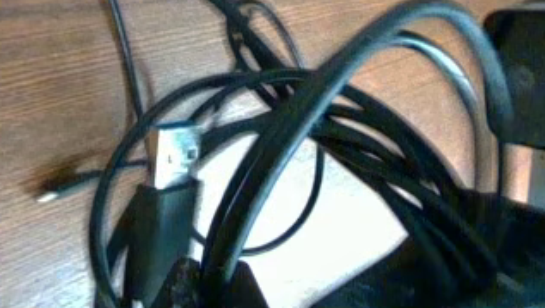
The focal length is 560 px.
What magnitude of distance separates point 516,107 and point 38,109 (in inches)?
6.98

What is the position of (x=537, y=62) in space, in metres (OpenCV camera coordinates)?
(0.077, -0.027, 0.167)

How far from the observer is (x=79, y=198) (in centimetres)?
24.4

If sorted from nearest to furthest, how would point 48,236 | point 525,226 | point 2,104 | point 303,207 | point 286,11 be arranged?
1. point 525,226
2. point 2,104
3. point 48,236
4. point 286,11
5. point 303,207

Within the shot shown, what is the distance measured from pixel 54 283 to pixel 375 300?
159 millimetres

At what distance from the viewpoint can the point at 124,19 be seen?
0.248 metres

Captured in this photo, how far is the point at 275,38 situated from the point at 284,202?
0.100 m

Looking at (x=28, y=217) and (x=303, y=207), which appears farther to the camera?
(x=303, y=207)

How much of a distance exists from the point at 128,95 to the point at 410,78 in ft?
0.852

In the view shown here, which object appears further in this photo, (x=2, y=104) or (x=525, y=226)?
(x=2, y=104)

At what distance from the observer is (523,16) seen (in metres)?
0.166

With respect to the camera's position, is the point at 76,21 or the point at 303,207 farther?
the point at 303,207

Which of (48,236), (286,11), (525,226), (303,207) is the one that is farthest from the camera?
(303,207)

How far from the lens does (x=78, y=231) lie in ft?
0.806

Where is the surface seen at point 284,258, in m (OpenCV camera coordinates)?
(0.006, 0.064, 0.355)

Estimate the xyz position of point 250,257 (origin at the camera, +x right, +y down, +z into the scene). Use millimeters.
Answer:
(-14, 59, 333)

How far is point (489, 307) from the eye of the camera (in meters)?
0.130

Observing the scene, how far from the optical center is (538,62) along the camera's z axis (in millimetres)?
167

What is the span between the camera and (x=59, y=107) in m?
0.230

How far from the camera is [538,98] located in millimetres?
169

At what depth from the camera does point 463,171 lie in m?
0.531

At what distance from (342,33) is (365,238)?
15.1 centimetres

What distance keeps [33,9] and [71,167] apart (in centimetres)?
6.9
